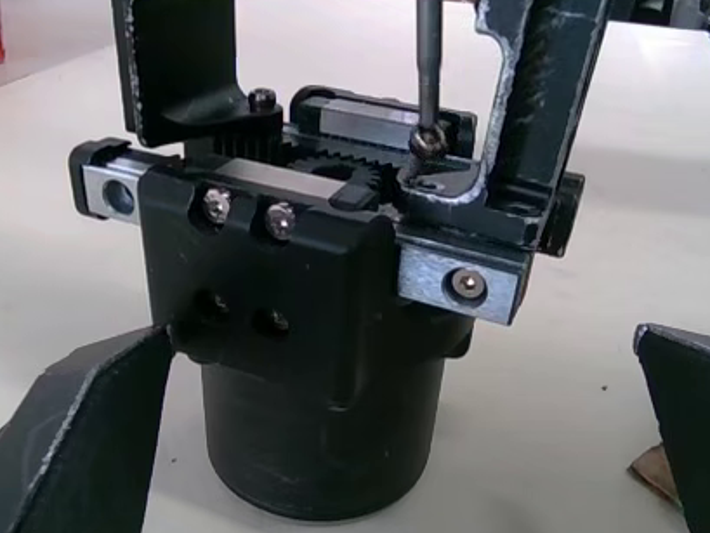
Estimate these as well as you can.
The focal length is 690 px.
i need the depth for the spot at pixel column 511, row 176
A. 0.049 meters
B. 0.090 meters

B

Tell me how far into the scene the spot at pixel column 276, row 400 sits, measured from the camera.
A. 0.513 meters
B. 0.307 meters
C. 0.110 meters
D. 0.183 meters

C

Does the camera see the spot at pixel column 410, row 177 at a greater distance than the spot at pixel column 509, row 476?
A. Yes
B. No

B

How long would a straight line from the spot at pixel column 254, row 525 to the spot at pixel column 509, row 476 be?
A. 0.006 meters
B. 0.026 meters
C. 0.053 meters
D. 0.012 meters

C

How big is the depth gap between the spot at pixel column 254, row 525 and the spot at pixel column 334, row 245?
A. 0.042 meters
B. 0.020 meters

A

